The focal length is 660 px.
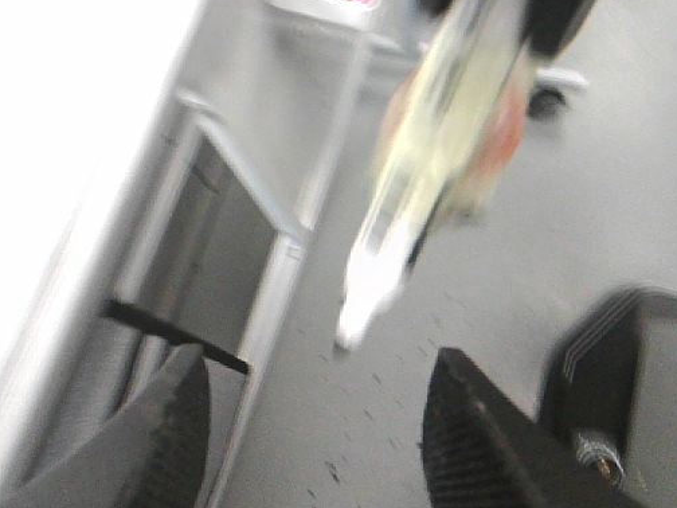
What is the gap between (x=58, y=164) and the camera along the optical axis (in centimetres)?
27.2

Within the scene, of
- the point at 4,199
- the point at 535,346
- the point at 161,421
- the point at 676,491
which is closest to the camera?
the point at 161,421

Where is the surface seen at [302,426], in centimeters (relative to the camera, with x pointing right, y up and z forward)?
(-5.5, -26.2, 103.4)

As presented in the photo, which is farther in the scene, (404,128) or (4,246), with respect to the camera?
(4,246)

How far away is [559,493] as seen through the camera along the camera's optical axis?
0.08m

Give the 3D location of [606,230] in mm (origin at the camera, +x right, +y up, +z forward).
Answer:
(425, 39, 1072)

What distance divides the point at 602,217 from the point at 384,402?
1.496ft

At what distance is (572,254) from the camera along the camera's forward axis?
106.8 cm

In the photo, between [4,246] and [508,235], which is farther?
[508,235]

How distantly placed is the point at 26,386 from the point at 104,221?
7.3 cm

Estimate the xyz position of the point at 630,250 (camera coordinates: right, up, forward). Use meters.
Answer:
(0.456, 0.007, 1.058)

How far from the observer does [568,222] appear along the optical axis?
1.08 m

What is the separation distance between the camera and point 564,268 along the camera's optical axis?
41.87 inches

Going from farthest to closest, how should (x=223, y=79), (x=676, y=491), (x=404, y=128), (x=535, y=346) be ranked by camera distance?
(x=535, y=346) → (x=676, y=491) → (x=223, y=79) → (x=404, y=128)

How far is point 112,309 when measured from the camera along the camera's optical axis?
15.12 inches

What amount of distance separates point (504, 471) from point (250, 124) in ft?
1.43

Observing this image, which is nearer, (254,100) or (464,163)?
(464,163)

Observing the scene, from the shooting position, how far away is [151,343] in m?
0.42

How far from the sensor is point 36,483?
2.85 inches

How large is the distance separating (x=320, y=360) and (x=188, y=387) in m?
0.98

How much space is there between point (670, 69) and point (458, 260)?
49.7 cm

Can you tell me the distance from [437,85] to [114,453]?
0.08 meters

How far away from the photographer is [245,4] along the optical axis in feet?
1.46
